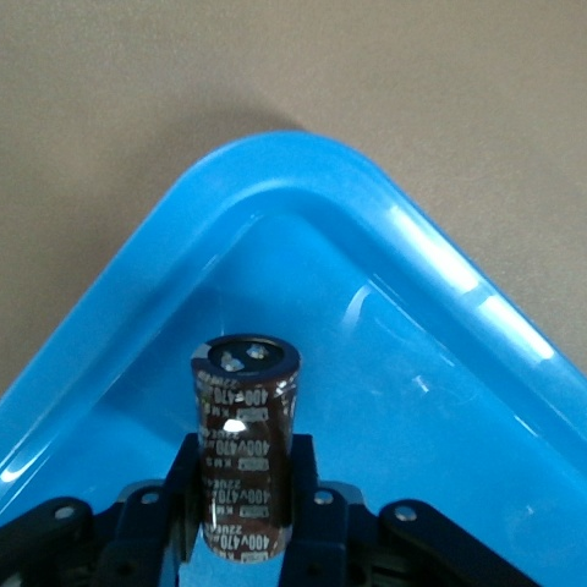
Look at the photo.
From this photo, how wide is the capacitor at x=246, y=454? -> 2.5 cm.
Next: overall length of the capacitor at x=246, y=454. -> 6.5 cm.
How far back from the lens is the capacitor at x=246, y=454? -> 12.3 cm.
